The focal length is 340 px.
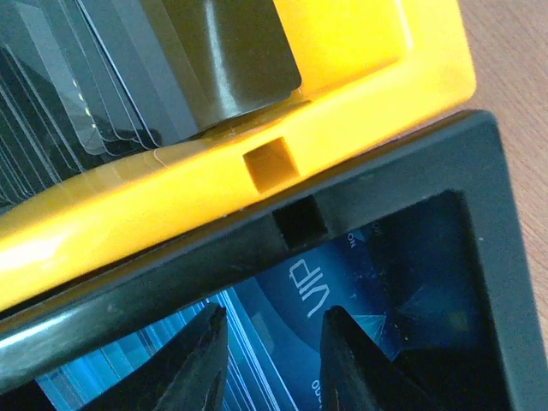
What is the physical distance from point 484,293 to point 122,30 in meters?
0.109

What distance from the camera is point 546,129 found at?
0.447ft

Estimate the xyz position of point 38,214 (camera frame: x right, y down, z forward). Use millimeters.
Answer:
(-41, 2, 58)

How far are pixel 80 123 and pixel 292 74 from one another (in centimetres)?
6.7

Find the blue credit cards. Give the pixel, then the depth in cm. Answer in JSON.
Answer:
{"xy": [282, 342], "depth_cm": 11.5}

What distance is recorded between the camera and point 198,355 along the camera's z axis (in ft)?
0.221

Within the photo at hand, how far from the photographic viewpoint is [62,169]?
0.327 ft

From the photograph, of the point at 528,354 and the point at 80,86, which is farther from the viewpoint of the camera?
the point at 80,86

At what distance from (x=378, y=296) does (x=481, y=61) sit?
0.100 meters

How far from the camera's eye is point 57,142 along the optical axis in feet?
0.321

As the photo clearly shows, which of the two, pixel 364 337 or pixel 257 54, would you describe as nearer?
pixel 364 337

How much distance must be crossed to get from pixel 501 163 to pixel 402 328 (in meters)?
0.102

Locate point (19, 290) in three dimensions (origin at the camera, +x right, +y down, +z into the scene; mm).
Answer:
(-39, 13, 50)

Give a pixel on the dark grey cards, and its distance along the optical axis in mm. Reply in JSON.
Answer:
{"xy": [214, 51], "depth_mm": 102}

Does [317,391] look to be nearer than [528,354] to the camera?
No

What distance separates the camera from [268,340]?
11.3 cm

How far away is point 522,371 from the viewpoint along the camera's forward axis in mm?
67

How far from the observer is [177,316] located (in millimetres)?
110

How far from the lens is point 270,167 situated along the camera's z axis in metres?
0.053
